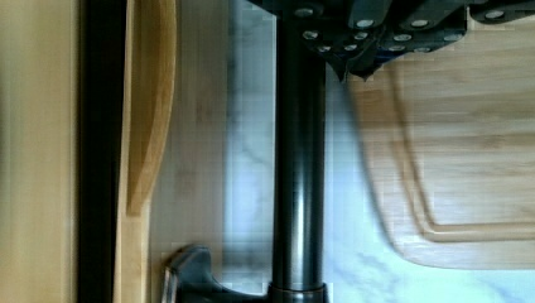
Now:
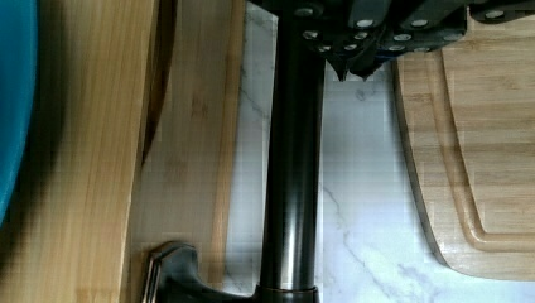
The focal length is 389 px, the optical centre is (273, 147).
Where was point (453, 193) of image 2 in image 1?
[404, 187]
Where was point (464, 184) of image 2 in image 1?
[415, 178]
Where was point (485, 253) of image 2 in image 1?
[436, 244]
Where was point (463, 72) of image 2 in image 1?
[412, 67]
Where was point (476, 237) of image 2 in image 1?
[427, 229]
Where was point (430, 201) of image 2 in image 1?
[384, 194]
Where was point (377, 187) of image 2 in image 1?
[337, 182]
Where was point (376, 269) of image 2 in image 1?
[338, 260]
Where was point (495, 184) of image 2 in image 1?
[444, 177]
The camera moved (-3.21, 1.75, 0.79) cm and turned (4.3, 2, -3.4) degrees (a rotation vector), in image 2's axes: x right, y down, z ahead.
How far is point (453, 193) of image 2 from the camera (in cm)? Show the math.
In image 1: (404, 187)
Lens distortion: small
Without the rotation = (404, 187) rotated by (-4.3, -2, 3.4) degrees = (387, 224)
Shift in x = 387 - 453 = -66 px
Pixels from centre = 387 - 273 = 114 px
Depth = (focal length · move right - pixels from centre · move ahead) / shift = (389 · (-3.21) - 114 · 0.79) / (-66) = (-1248.69 - 90.06) / (-66) = -1338.75 / (-66) = 20.3 cm
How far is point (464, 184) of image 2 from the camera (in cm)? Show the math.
In image 1: (415, 178)
Lens distortion: small
Without the rotation = (415, 178) rotated by (-4.3, -2, 3.4) degrees = (398, 215)
Shift in x = 398 - 464 = -66 px
Pixels from centre = 398 - 273 = 125 px
Depth = (focal length · move right - pixels from centre · move ahead) / shift = (389 · (-3.21) - 125 · 0.79) / (-66) = (-1248.69 - 98.75) / (-66) = -1347.44 / (-66) = 20.4 cm
